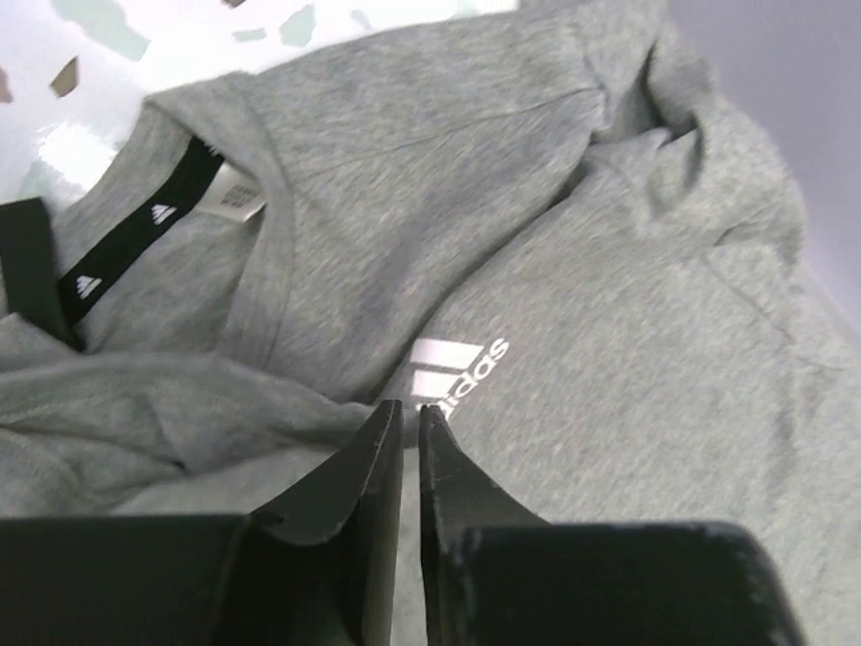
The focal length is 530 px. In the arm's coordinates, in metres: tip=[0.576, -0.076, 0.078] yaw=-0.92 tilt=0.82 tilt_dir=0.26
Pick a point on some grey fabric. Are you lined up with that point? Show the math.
Grey fabric: at (536, 187)
Spot straight below the gripper: (360, 377)
Offset right in the image ~ 0.059 m
Offset up in the image ~ 0.071 m
Image right, in the arm's axes = (cos(yaw), sin(yaw)) = (cos(-0.92), sin(-0.92)) = (0.606, -0.796)
Image up, in the arm's axes = (-sin(yaw), cos(yaw)) = (0.796, 0.606)
Move = offset right * image right + offset up * image up = 0.059 * (0.606, -0.796) + 0.071 * (0.796, 0.606) = (0.092, -0.004) m
Goal = tip + move = (0.576, -0.076) + (0.092, -0.004) = (0.668, -0.080) m
Distance to move = sqrt(0.092**2 + (-0.004)**2) = 0.092 m
Lined up (within 0.02 m)? 0.092 >= 0.02, so no
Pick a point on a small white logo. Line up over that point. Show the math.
Small white logo: at (440, 389)
Spot straight below the gripper: (360, 377)
Offset right in the image ~ 0.029 m
Offset up in the image ~ -0.005 m
Image right, in the arm's axes = (cos(yaw), sin(yaw)) = (cos(-0.92), sin(-0.92)) = (0.606, -0.796)
Image up, in the arm's axes = (-sin(yaw), cos(yaw)) = (0.796, 0.606)
Move = offset right * image right + offset up * image up = 0.029 * (0.606, -0.796) + (-0.005) * (0.796, 0.606) = (0.014, -0.026) m
Goal = tip + move = (0.576, -0.076) + (0.014, -0.026) = (0.590, -0.102) m
Distance to move = sqrt(0.014**2 + (-0.026)**2) = 0.030 m
Lined up before moving (within 0.02 m)? 0.030 >= 0.02, so no
